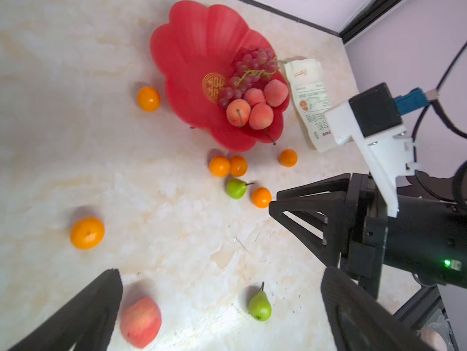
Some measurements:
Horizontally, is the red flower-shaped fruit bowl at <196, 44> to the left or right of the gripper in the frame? left
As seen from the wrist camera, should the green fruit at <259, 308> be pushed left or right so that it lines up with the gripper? left
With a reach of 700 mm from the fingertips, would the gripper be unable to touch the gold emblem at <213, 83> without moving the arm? no
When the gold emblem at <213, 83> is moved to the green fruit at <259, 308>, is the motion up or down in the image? down
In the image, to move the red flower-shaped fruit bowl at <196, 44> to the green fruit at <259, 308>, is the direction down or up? down
